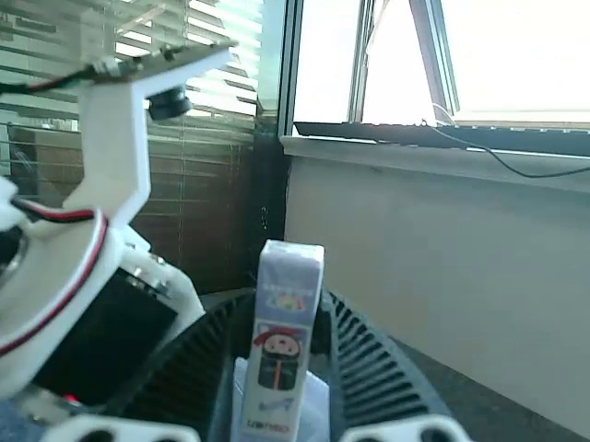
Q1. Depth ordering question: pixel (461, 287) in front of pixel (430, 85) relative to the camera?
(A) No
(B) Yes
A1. (B) Yes

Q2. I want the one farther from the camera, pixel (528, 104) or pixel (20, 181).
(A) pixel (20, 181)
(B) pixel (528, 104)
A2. (B) pixel (528, 104)

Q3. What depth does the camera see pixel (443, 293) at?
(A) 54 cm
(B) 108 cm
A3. (A) 54 cm

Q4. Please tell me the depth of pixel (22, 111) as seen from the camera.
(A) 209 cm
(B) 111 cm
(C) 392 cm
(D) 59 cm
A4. (D) 59 cm

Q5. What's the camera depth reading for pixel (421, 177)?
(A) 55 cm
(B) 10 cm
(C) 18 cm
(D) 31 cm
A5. (A) 55 cm

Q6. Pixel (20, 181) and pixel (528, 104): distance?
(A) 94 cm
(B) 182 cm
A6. (A) 94 cm

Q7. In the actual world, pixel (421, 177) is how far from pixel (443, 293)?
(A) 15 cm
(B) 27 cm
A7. (A) 15 cm

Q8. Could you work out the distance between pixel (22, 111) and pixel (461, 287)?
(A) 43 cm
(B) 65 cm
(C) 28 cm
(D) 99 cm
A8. (B) 65 cm

